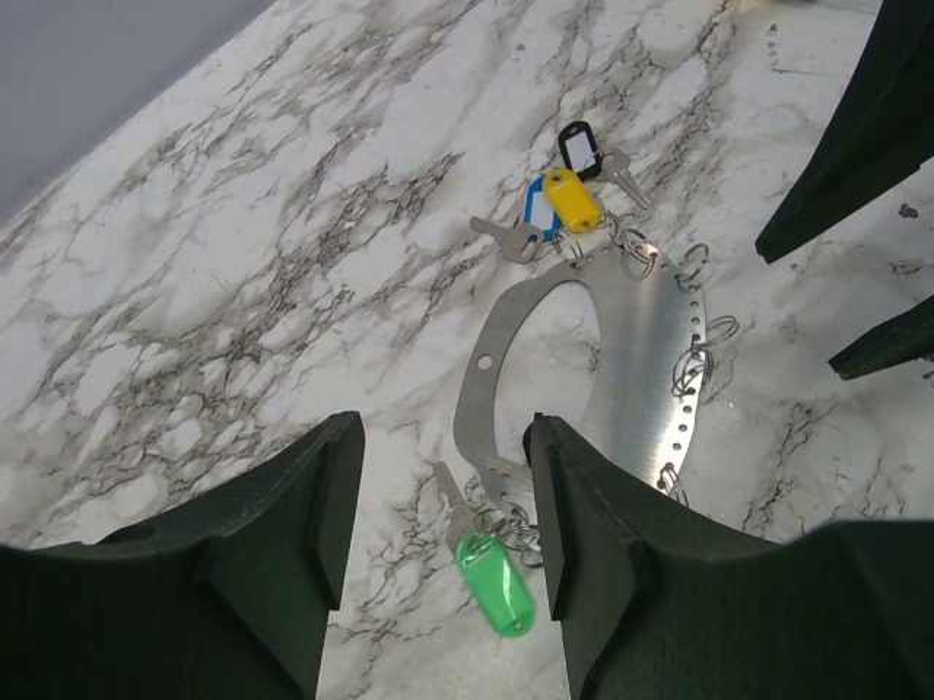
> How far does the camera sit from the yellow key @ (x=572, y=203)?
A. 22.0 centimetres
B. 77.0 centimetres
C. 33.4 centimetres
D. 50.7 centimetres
C
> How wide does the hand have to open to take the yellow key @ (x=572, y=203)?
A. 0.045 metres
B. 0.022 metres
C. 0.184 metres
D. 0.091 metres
B
